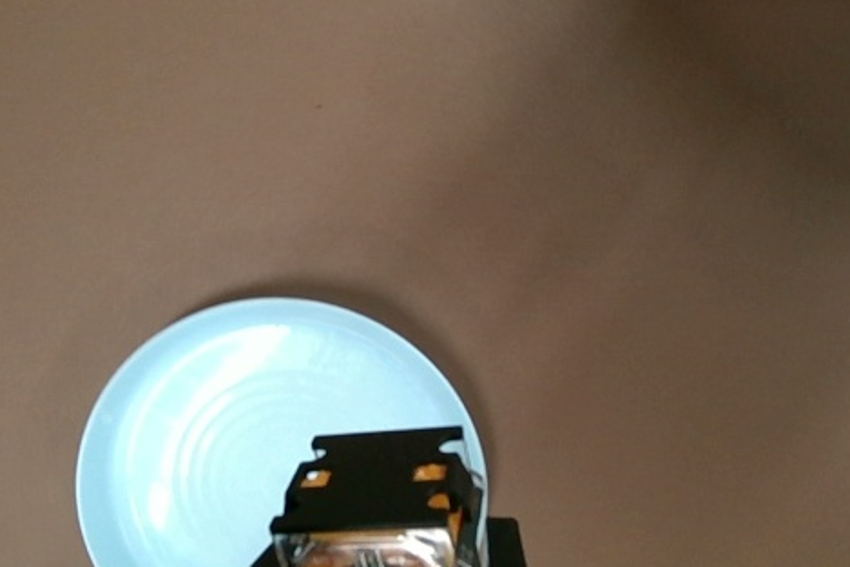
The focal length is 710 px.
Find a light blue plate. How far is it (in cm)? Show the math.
Position in the image: (200, 430)
Opposite edges: (79, 506), (426, 358)
Size in the image = sqrt((426 - 79)^2 + (506 - 358)^2) = 377 px
True size: about 17.1 cm
Distance = focal length * true size / size in the image = 710 * 17.1 / 377 = 32.2 cm
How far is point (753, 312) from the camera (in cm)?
33.8
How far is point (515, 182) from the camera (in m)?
0.320
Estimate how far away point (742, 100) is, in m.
0.321
